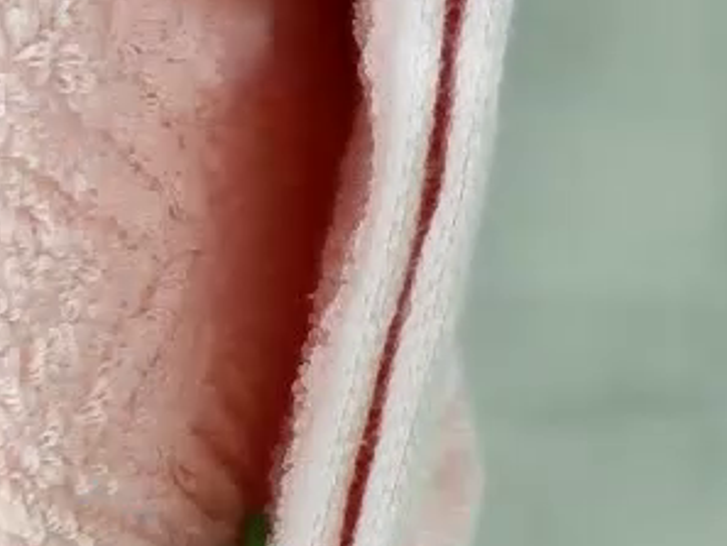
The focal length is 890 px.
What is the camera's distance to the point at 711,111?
0.492 m

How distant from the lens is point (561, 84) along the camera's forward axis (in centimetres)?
50.9

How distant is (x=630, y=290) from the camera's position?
52.3 cm

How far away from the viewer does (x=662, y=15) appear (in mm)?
487

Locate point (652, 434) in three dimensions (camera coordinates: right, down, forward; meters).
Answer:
(0.184, 0.100, 0.537)

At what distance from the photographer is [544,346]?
54.2cm

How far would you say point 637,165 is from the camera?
50.8cm

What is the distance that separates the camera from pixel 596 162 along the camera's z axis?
0.513m

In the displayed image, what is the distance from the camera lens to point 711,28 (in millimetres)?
482

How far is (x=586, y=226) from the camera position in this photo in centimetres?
52.2
